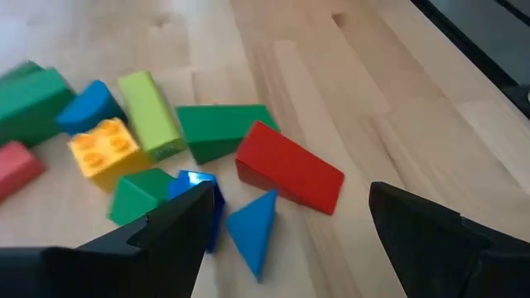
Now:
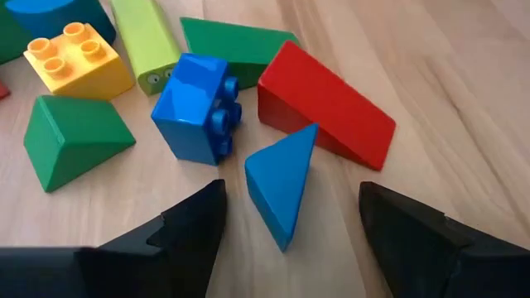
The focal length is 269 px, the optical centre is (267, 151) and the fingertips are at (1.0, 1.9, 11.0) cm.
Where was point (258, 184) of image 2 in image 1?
[235, 236]
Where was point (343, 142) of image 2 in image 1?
[301, 196]
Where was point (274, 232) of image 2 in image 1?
[250, 267]
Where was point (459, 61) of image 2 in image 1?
[395, 119]
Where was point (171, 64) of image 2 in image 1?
[171, 140]
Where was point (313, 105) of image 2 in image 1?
[278, 170]
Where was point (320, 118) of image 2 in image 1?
[284, 180]
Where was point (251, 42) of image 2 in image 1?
[231, 120]
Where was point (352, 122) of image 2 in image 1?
[308, 179]
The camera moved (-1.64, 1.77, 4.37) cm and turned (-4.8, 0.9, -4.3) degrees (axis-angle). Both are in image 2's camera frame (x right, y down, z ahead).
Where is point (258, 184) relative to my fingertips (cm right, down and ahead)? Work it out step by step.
Same point in image 1: (235, 236)
Lens distortion: small
With the camera's turn undone = (235, 236) rotated by (4.8, -0.9, 4.3) degrees = (226, 209)
Parallax in x = 226 − 258 = -32 px
Pixels from centre = 226 − 267 = -41 px
Depth = (focal length × move right − pixels from centre × move ahead) ÷ parallax = (269 × (-1.64) − (-41) × 4.37) ÷ (-32) = (-441.16 − (-179.17)) ÷ (-32) = -261.99 ÷ (-32) = 8.2 cm
Right of the camera = (x − centre x) × depth ÷ focal length = (258 − 267) × 8.2 ÷ 269 = -0.3 cm
Down from the camera = (y − centre y) × depth ÷ focal length = (184 − 151) × 8.2 ÷ 269 = 1.0 cm
From the fingertips = (right, down, depth) − fingertips = (-0.3, 1.0, 8.2) − (1.0, 1.9, 11.0) = (-1.3, -0.9, -2.8) cm
Is that point where the fingertips would close? no
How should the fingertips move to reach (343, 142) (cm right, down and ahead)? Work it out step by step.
Same point in image 1: (301, 196)
Lens distortion: small
With the camera's turn undone = (301, 196) rotated by (4.8, -0.9, 4.3) degrees = (294, 175)
Parallax in x = 294 − 343 = -49 px
Pixels from centre = 294 − 267 = 27 px
Depth = (focal length × move right − pixels from centre × move ahead) ÷ parallax = (269 × (-1.64) − 27 × 4.37) ÷ (-49) = (-441.16 − 117.99) ÷ (-49) = -559.15 ÷ (-49) = 11.4 cm
Right of the camera = (x − centre x) × depth ÷ focal length = (343 − 267) × 11.4 ÷ 269 = 3.2 cm
Down from the camera = (y − centre y) × depth ÷ focal length = (142 − 151) × 11.4 ÷ 269 = -0.4 cm
From the fingertips = (right, down, depth) − fingertips = (3.2, -0.4, 11.4) − (1.0, 1.9, 11.0) = (2.2, -2.3, 0.4) cm
Is that point where the fingertips would close? no
